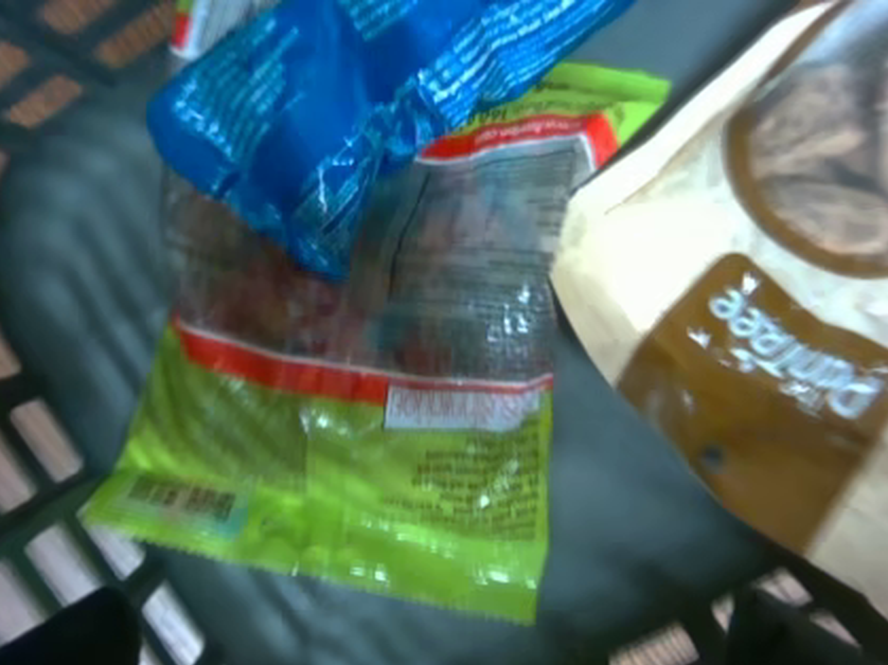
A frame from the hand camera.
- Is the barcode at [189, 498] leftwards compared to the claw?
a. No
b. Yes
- b.
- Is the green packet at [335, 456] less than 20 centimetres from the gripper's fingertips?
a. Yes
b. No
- a.
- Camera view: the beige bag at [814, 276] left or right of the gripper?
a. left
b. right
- b.
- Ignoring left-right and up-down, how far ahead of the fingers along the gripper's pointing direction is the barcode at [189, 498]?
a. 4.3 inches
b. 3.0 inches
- a.
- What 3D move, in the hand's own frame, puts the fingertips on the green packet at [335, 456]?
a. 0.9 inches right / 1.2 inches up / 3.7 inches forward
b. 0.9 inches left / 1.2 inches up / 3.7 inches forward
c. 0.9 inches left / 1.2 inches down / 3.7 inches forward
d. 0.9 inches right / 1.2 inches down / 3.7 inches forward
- c.
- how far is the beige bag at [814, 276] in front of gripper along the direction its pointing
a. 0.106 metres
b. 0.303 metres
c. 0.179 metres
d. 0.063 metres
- a.
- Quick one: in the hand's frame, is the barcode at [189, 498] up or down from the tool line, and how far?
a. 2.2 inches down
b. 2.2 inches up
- a.
